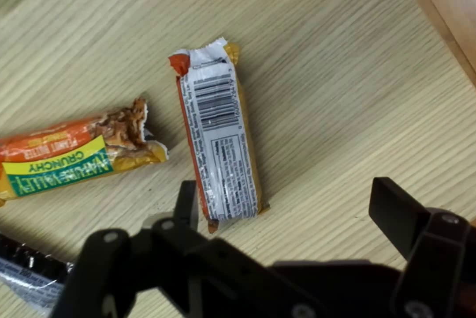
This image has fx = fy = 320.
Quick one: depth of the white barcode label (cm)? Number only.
20.3
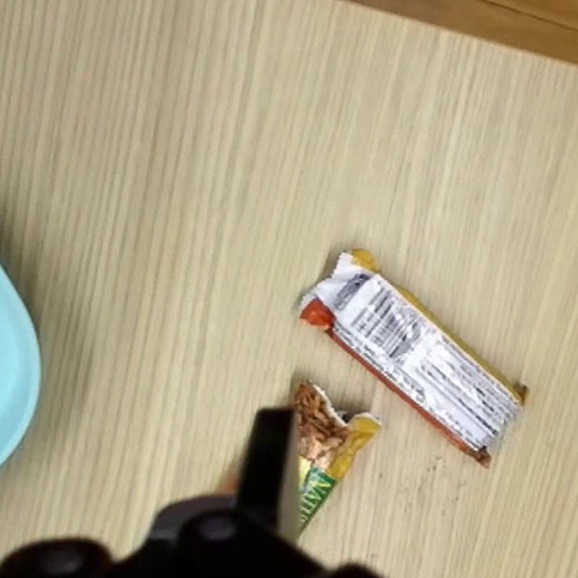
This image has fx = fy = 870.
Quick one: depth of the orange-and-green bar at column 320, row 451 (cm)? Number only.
41.5
